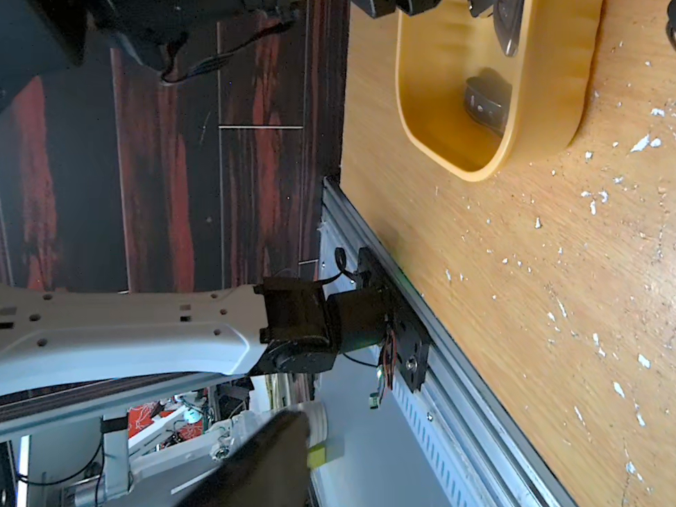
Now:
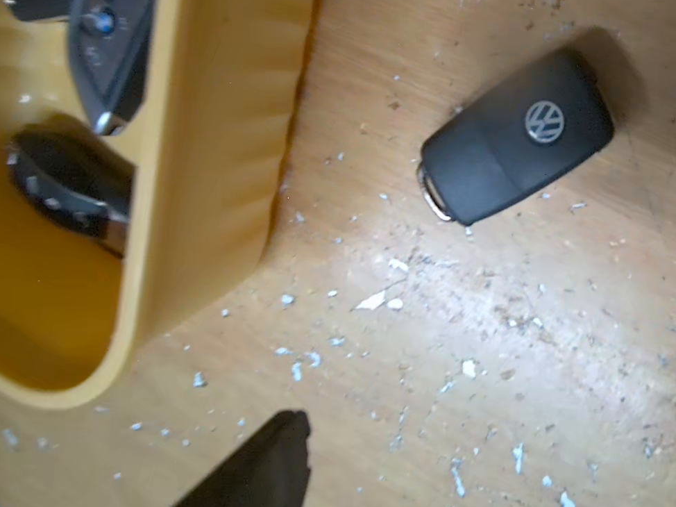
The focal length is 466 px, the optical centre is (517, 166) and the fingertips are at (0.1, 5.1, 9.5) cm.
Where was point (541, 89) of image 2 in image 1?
out of view
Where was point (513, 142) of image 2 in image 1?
out of view
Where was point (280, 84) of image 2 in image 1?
out of view
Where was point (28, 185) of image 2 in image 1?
[471, 100]
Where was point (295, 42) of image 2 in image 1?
out of view
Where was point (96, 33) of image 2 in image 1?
out of view
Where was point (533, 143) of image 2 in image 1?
out of view
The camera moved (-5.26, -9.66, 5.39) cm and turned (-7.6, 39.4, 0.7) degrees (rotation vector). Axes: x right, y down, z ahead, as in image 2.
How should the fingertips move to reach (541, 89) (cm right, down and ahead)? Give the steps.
Match in image 1: out of view, so can't triangulate
Depth by eye ≈ 14.1 cm
Right of the camera = (x - centre x) · depth / focal length = (541 - 517) · 14.1 / 466 = 0.7 cm
Down from the camera = (y - centre y) · depth / focal length = (89 - 166) · 14.1 / 466 = -2.3 cm
From the fingertips = (right, down, depth) - fingertips = (0.7, -2.3, 14.1) - (0.1, 5.1, 9.5) = (0.6, -7.4, 4.6) cm
Between the fingers? no
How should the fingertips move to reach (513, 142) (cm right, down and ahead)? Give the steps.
Match in image 1: out of view, so can't triangulate
Depth by eye ≈ 14.5 cm
Right of the camera = (x - centre x) · depth / focal length = (513 - 517) · 14.5 / 466 = -0.1 cm
Down from the camera = (y - centre y) · depth / focal length = (142 - 166) · 14.5 / 466 = -0.7 cm
From the fingertips = (right, down, depth) - fingertips = (-0.1, -0.7, 14.5) - (0.1, 5.1, 9.5) = (-0.2, -5.8, 5.0) cm
Between the fingers? no
